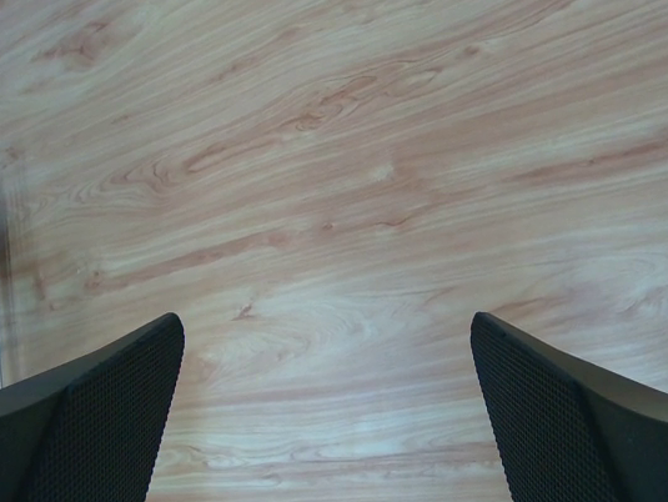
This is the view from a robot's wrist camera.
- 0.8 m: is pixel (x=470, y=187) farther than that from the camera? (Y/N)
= N
